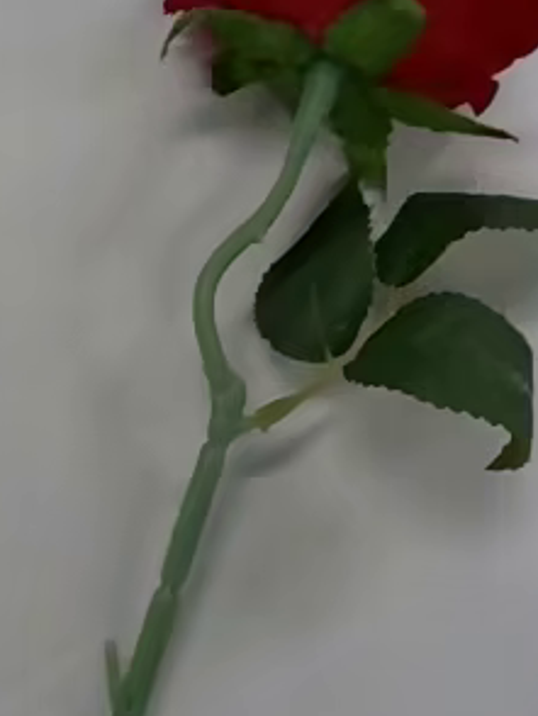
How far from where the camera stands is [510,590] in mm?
225

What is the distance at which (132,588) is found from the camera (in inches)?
7.88

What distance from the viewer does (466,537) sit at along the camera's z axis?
0.226 m

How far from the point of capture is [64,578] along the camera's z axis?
0.645 ft

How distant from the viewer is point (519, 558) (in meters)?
0.228

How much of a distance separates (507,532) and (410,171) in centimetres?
9.4

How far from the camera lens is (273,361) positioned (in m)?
0.226

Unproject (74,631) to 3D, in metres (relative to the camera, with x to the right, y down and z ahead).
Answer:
(-0.040, 0.056, 0.194)

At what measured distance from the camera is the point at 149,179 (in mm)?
231

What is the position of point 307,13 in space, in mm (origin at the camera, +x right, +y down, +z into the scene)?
(8, -74, 202)

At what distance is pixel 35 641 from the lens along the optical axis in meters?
0.191

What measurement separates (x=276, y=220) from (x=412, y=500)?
75 millimetres

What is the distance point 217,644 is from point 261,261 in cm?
8.9

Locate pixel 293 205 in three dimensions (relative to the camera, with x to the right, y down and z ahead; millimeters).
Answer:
(6, -38, 241)

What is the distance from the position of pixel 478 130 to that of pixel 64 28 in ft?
0.355

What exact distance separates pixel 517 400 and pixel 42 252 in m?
0.109

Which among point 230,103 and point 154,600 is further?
point 230,103

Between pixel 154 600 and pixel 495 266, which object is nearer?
pixel 154 600

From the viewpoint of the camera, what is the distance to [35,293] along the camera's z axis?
21.4cm

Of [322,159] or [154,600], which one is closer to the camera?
[154,600]
